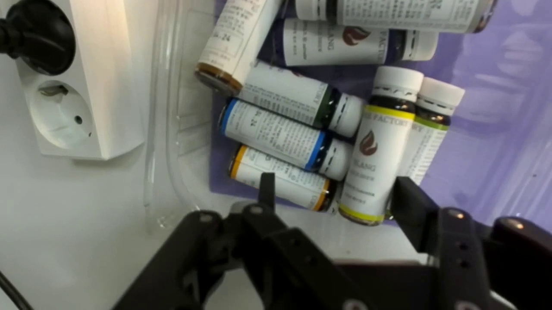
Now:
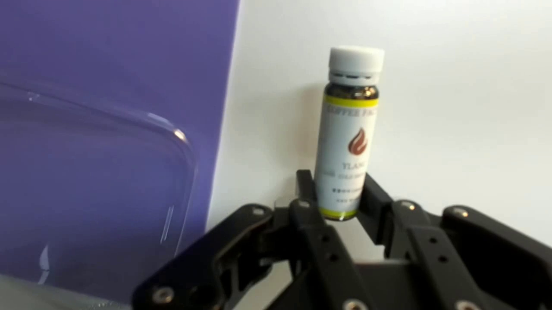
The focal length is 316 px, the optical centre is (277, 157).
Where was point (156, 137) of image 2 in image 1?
out of view
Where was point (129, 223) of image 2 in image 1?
out of view
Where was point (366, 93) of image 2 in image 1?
moved
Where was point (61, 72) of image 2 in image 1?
out of view
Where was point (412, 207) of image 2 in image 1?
on the gripper
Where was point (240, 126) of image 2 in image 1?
out of view
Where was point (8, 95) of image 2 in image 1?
out of view
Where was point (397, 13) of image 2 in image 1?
out of view
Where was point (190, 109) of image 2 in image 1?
out of view
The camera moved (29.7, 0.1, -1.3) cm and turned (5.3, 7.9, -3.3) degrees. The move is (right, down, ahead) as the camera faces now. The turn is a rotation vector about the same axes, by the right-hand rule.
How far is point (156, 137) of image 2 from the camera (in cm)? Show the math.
Match in image 1: out of view, so can't triangulate
Estimated depth ≈ 18.9 cm
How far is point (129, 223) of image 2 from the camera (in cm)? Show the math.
Match in image 1: out of view, so can't triangulate
Estimated depth ≈ 20.4 cm
